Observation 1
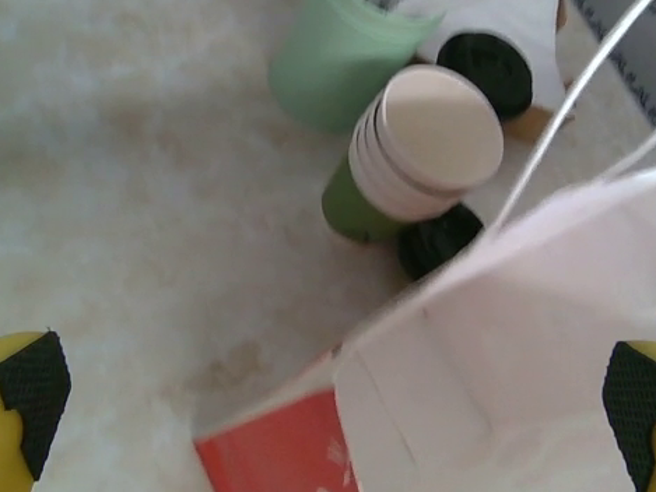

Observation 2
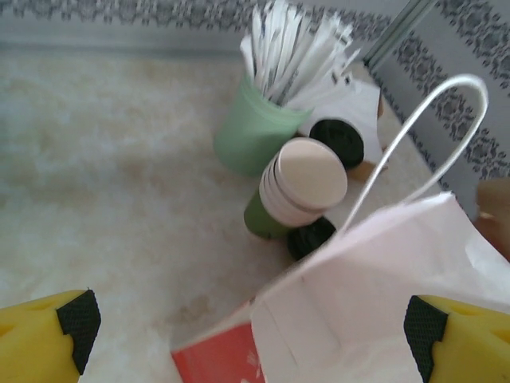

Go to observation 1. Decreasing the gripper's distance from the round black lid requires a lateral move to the right.
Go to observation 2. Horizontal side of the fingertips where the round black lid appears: right
